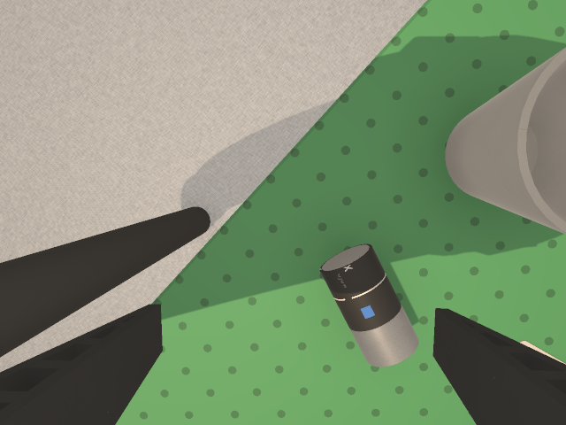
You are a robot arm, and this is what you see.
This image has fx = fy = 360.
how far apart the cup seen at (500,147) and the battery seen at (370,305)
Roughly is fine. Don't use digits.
Ten centimetres

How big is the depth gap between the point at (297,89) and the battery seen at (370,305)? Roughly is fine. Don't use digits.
Eighty-six centimetres

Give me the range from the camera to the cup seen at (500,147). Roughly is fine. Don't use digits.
Fourteen centimetres

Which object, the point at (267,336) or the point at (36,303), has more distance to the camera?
The point at (36,303)

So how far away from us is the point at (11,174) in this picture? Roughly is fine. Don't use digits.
One hundred eleven centimetres

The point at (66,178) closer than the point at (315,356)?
No

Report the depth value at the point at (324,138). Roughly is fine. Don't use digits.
Twenty-one centimetres

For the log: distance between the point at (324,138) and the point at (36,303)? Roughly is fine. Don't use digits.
Thirty-five centimetres

